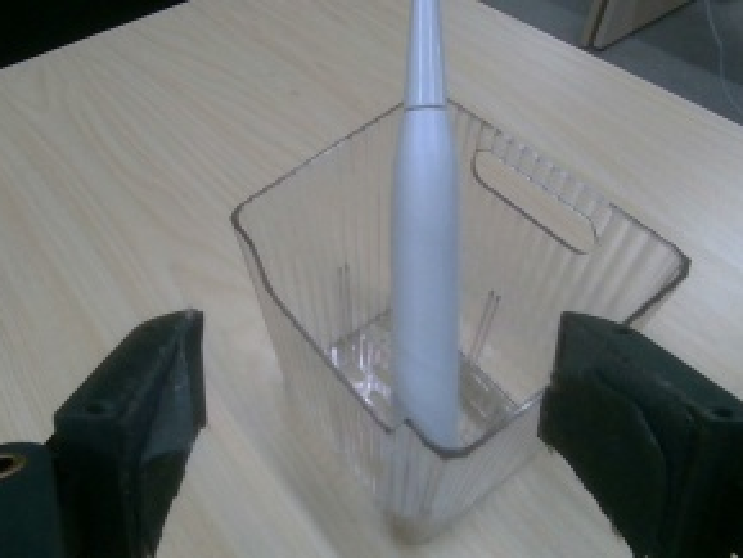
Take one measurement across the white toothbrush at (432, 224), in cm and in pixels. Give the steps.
Physical size ≈ 2.2 cm
Edges: (391, 225), (455, 224)
Apparent size = sqrt((455 - 391)^2 + (225 - 224)^2) = 64 px
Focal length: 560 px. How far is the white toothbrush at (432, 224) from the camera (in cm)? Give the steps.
Depth = focal length * physical size / apparent size = 560 * 2.2 / 64 = 19.2 cm
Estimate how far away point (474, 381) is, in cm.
26.1
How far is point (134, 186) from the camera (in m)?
0.356
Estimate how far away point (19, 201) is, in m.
0.350
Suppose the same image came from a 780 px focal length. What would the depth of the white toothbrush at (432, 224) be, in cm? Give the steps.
Depth = focal length * physical size / apparent size = 780 * 2.2 / 64 = 26.8 cm
